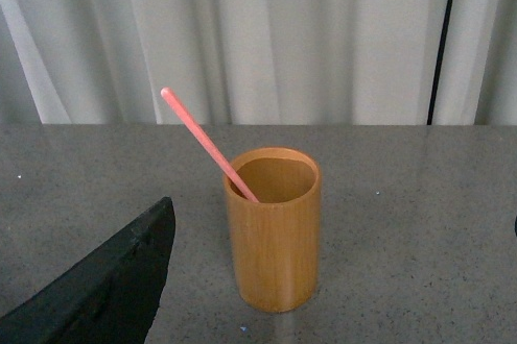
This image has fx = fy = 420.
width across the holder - 3.0 in
